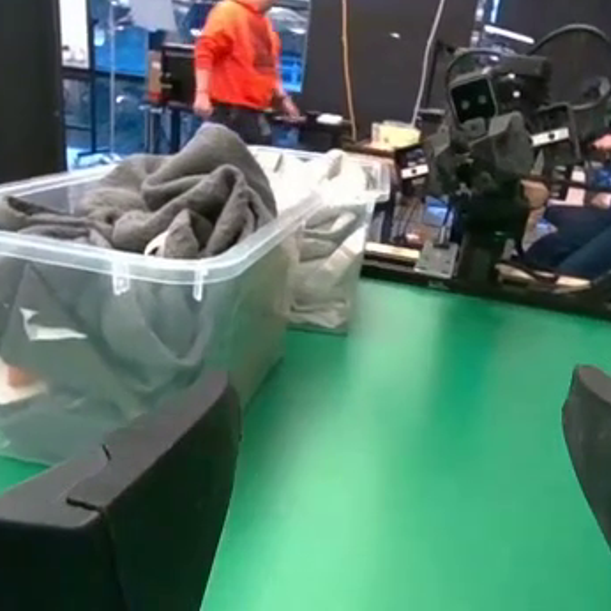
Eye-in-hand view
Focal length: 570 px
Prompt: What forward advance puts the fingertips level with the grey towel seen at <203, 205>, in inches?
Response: 11.0 inches.

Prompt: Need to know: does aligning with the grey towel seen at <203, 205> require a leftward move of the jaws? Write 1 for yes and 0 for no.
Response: 1

